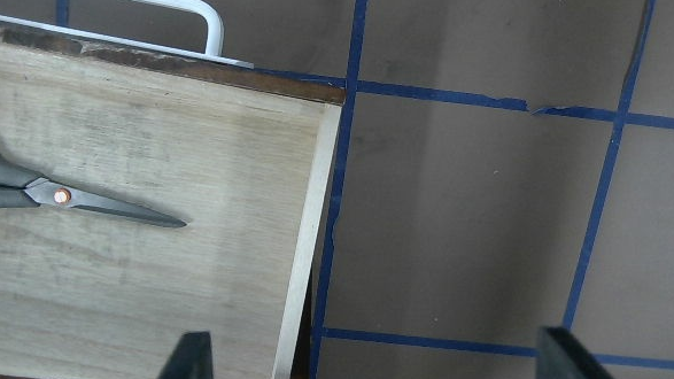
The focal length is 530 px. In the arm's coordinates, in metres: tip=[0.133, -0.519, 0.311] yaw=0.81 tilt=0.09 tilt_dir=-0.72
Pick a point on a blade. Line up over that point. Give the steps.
Blade: pixel (44, 191)
Going straight down, the gripper lands at: (343, 145)
Gap right in the image ≈ -0.195 m
Gap up in the image ≈ -0.001 m
Image right, in the arm's axes = (cos(yaw), sin(yaw)) = (cos(0.81), sin(0.81)) = (0.689, 0.724)
Image up, in the arm's axes = (-sin(yaw), cos(yaw)) = (-0.724, 0.689)
Move = gap right · image right + gap up · image up = -0.195 · (0.689, 0.724) + (-0.001) · (-0.724, 0.689) = (-0.134, -0.142) m
Goal = tip + move = (0.133, -0.519) + (-0.134, -0.142) = (-0.001, -0.661) m
Length of the move = √((-0.134)² + (-0.142)²) = 0.195 m
Lined up before moving (within 0.02 m)? 0.195 ≥ 0.02, so no
